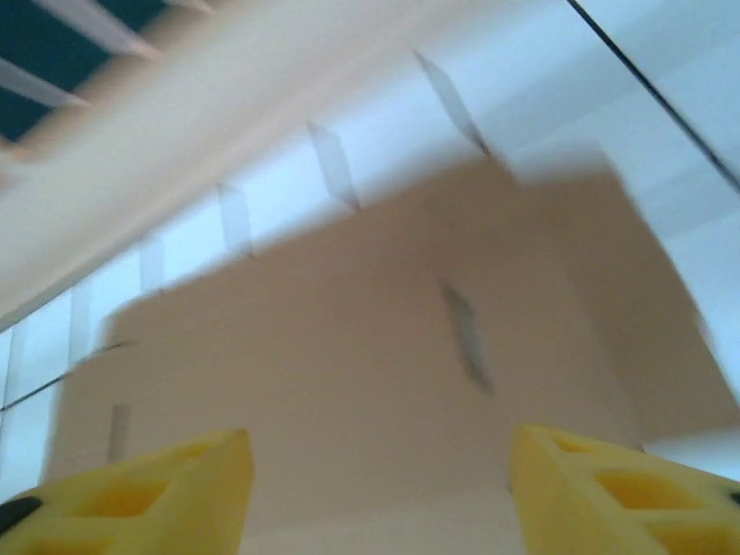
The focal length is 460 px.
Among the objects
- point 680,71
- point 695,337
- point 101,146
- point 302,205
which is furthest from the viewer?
point 101,146

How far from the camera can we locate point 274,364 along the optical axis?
0.310m

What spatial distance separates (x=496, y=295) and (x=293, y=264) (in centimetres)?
15.1

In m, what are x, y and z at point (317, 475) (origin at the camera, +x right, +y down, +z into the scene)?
(-0.031, 0.113, 0.267)

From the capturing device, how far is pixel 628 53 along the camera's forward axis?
0.884ft

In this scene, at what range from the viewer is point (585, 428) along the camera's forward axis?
0.212 meters

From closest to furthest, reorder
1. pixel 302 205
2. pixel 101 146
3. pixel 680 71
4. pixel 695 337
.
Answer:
pixel 695 337 → pixel 680 71 → pixel 302 205 → pixel 101 146

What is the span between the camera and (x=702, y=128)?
235 millimetres

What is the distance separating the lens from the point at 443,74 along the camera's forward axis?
332 millimetres

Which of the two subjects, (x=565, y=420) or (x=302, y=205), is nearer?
(x=565, y=420)

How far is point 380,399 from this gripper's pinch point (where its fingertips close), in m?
0.175

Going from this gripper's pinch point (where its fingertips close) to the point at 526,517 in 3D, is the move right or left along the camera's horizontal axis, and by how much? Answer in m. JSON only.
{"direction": "right", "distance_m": 0.028}

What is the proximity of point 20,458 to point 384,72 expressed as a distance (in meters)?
0.462

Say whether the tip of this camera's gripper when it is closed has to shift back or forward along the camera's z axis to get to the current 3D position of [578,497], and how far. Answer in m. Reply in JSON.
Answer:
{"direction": "back", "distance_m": 0.030}

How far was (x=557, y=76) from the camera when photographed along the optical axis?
0.286m

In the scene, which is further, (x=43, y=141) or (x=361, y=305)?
(x=43, y=141)

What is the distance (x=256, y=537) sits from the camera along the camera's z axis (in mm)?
271

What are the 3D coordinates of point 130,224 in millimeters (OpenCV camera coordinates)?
(-242, -58, 459)

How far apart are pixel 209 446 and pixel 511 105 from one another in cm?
28.5

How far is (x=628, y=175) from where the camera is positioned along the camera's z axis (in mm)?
244

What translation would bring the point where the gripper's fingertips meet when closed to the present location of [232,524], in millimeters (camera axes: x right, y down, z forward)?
(-27, 10, -9)

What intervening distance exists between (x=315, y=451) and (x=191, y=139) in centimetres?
29.4

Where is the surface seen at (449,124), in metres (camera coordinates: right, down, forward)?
(0.055, -0.109, 0.313)

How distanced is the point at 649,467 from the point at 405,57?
0.354 m

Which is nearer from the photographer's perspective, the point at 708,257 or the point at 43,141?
the point at 708,257

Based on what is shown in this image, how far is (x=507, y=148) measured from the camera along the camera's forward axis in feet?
0.935

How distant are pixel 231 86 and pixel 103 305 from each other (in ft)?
0.774
